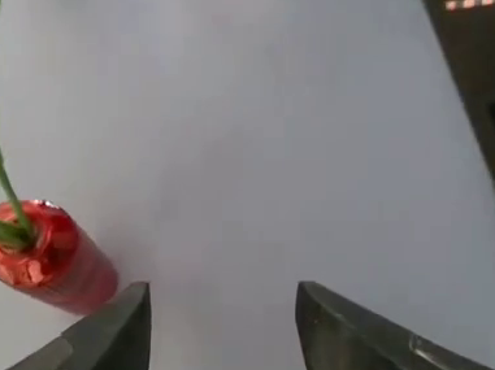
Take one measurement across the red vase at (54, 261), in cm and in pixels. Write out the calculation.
True span ≈ 4.5 cm
Edges: (24, 292), (84, 233)
Span in the image = √((84 - 24)² + (292 - 233)²) = 84 px
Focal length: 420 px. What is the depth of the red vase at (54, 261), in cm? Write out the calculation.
Distance from the camera = focal length × true span / span in the image = 420 × 4.5 / 84 = 22.5 cm
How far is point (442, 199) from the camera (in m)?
0.342
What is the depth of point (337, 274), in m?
0.327
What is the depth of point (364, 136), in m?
0.362
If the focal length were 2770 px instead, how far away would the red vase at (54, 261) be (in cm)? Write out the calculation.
Distance from the camera = focal length × true span / span in the image = 2770 × 4.5 / 84 = 148.4 cm
